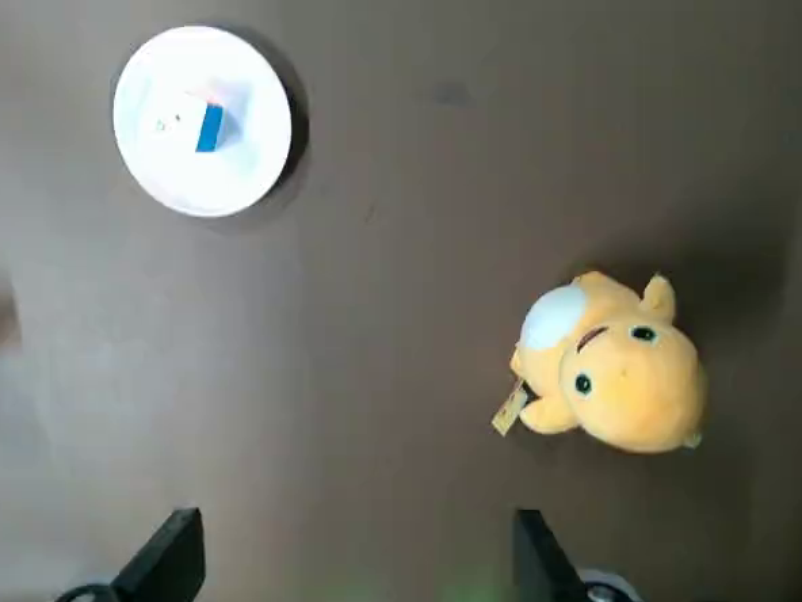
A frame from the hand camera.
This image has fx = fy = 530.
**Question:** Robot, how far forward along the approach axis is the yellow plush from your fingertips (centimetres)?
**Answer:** 26

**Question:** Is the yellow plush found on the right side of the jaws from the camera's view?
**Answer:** Yes.

